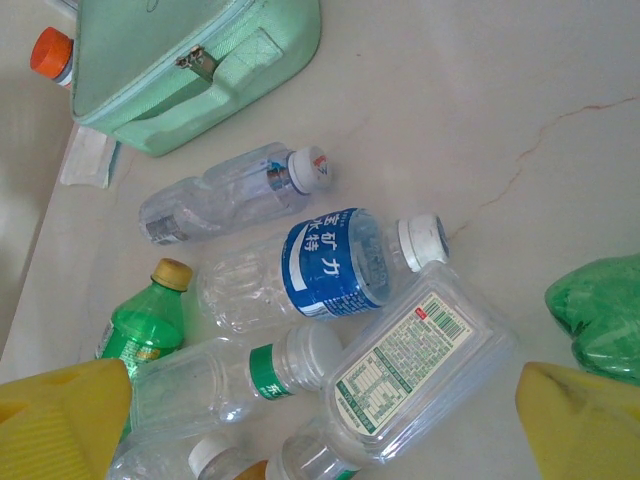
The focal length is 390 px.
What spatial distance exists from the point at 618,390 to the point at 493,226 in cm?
17.0

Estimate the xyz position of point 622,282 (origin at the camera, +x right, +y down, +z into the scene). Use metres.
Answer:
(0.121, 0.017, 0.154)

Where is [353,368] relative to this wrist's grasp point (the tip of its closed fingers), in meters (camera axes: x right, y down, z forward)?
(0.017, 0.031, 0.105)

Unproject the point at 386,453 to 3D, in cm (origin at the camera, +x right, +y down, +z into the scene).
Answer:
(3.3, 10.1, 18.5)

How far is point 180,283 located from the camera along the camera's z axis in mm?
328

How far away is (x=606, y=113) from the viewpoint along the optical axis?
0.215 meters

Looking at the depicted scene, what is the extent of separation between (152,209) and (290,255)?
6.66 inches

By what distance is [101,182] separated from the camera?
491 millimetres

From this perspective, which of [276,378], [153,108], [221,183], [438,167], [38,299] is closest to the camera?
[276,378]

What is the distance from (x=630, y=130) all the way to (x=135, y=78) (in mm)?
351

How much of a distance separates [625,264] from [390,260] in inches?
4.38

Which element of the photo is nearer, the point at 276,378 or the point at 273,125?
the point at 276,378

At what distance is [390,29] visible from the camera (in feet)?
1.016

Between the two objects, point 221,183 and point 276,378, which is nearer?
point 276,378

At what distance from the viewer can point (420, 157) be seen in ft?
0.887

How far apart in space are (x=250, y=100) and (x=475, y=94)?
7.86 inches

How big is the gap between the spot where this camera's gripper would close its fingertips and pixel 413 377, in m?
0.102

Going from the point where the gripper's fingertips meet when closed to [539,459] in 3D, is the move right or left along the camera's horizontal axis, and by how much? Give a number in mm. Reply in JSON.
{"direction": "right", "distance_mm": 48}

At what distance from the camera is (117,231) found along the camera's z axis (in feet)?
1.493

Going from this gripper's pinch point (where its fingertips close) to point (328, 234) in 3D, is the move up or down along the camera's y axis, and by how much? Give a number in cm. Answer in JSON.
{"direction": "up", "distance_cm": 3.7}

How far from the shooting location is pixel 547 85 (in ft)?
0.773

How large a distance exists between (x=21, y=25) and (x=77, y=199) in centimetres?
29.6

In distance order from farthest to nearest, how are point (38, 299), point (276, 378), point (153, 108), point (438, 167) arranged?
point (38, 299), point (153, 108), point (438, 167), point (276, 378)

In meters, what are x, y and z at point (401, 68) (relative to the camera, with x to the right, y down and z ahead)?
(0.063, -0.130, 0.295)

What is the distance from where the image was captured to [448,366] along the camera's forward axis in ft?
0.574

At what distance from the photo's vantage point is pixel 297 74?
35.4cm

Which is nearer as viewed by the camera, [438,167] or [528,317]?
[528,317]
